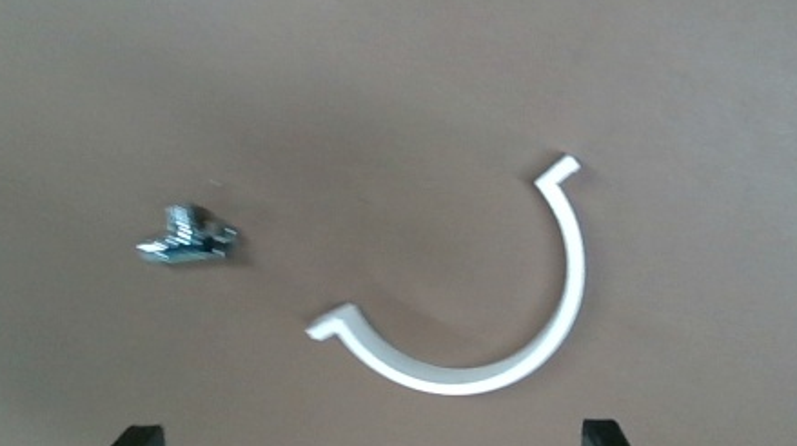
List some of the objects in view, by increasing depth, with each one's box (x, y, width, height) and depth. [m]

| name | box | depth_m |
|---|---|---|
| white curved plastic part | [307, 156, 279, 239] | 0.438 |
| shiny metal part | [136, 205, 102, 60] | 0.449 |

